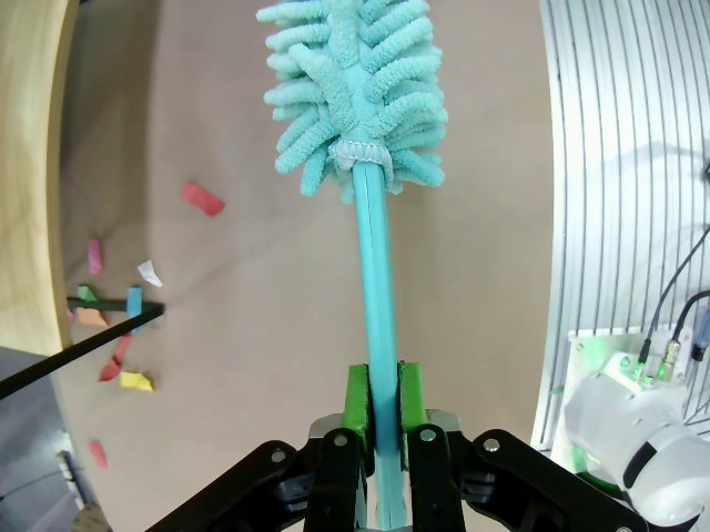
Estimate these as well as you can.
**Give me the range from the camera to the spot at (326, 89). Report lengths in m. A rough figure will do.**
The camera is 0.12 metres from the spot at (326, 89).

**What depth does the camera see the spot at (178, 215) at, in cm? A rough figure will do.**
Maybe 38 centimetres.

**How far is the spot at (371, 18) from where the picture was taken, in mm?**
I'd say 125 millimetres.

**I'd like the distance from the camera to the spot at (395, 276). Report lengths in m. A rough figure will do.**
0.37 metres or so.

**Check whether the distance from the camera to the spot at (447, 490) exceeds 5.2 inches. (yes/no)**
No

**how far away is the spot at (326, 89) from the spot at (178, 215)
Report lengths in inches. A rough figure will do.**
Approximately 12 inches.

